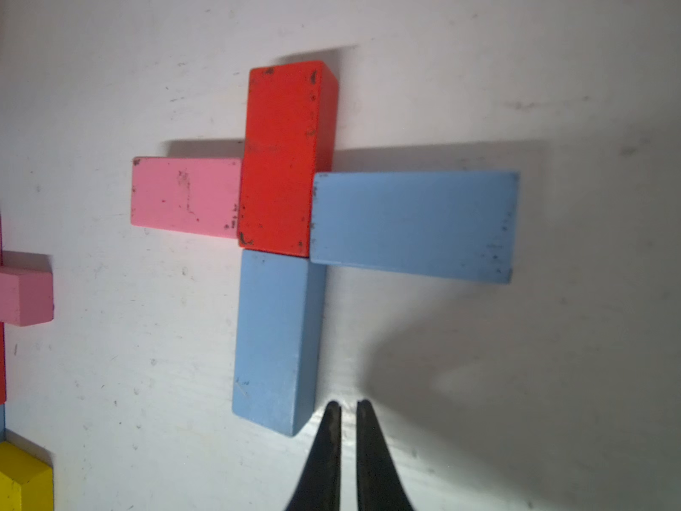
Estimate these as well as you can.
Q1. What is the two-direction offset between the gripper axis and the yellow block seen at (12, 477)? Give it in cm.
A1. left: 20.6, down: 10.6

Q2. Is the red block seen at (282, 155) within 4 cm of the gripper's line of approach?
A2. Nope

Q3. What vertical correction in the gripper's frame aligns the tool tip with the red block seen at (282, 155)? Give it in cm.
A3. up: 7.1

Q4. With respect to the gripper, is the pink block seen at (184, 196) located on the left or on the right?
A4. left

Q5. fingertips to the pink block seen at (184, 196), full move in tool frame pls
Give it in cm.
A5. left: 6.7, up: 5.5, forward: 4.9

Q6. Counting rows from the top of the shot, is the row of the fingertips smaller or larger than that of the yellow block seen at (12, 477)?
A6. Smaller

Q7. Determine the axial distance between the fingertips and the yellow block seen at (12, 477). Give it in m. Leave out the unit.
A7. 0.035

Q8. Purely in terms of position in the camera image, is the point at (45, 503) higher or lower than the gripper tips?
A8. Lower

